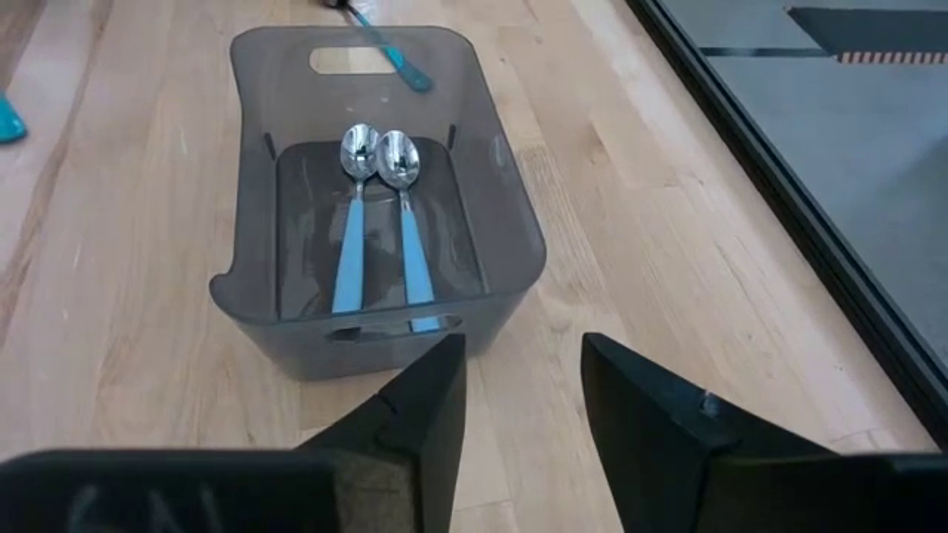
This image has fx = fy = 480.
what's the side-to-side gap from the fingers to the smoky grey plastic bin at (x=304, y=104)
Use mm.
125 left
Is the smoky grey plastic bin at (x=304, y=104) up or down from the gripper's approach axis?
up
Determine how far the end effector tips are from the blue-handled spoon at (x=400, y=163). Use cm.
23.6
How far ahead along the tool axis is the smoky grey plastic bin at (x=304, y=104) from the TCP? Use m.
0.235
